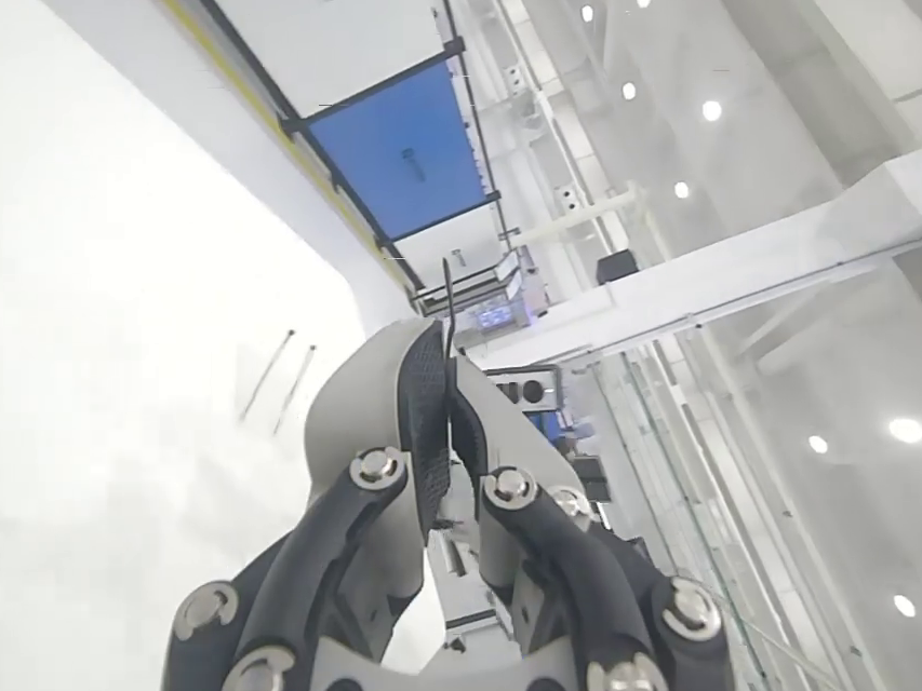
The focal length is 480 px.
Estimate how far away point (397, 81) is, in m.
2.288
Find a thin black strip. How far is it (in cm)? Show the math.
Position in the image: (455, 46)
Edges: (310, 124), (463, 42)
Size in the image = √((463 − 310)² + (124 − 42)²) = 174 px
Actual size ≈ 82.6 cm
Distance = focal length × actual size ÷ size in the image = 480 × 82.6 ÷ 174 = 227.9 cm
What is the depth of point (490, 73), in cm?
565.9
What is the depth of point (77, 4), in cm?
131.2
